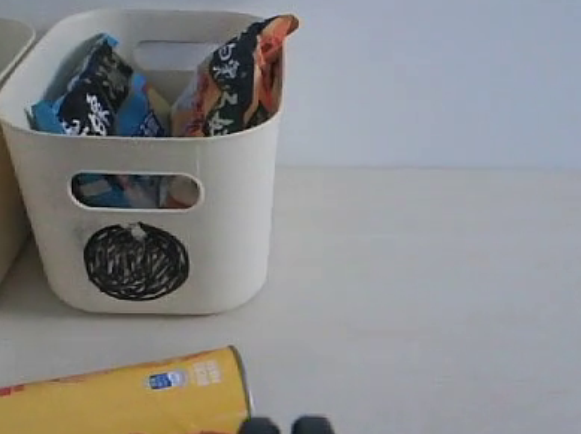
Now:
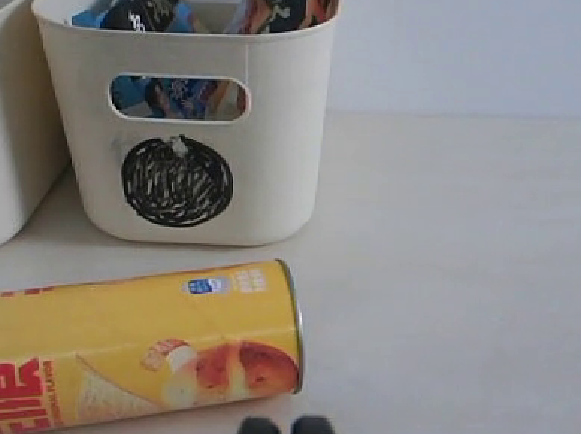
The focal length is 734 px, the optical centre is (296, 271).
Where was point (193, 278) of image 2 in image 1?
[154, 372]
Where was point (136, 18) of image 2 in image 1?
[93, 99]
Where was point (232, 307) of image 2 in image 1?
[190, 401]
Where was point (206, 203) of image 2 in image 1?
[165, 279]
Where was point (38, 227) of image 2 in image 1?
[4, 300]
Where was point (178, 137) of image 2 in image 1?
[136, 224]
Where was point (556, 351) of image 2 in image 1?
[486, 413]
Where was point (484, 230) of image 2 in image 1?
[424, 290]
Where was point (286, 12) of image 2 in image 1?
[233, 99]
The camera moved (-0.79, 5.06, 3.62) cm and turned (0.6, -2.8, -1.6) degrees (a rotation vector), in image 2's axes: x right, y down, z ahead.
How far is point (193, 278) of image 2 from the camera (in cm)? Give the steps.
Match in image 1: (154, 372)
Lens distortion: small
Without the rotation = (154, 372) rotated by (-0.6, 2.8, 1.6) degrees = (188, 375)
Disparity in y = 375 - 278 = 97 px
Pixels from centre = 375 - 271 = 104 px
Depth = (focal length * move down - pixels from centre * move ahead) / disparity = (734 * 5.06 - 104 * 3.62) / 97 = (3714.04 - 376.48) / 97 = 3337.56 / 97 = 34.4 cm
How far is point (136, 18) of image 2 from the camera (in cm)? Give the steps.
Match in image 1: (93, 99)
Lens distortion: small
Without the rotation = (93, 99) rotated by (-0.6, 2.8, 1.6) degrees = (136, 104)
Disparity in y = 104 - 18 = 86 px
Pixels from centre = 104 - 271 = -167 px
Depth = (focal length * move down - pixels from centre * move ahead) / disparity = (734 * 5.06 - (-167) * 3.62) / 86 = (3714.04 - (-604.54)) / 86 = 4318.58 / 86 = 50.2 cm
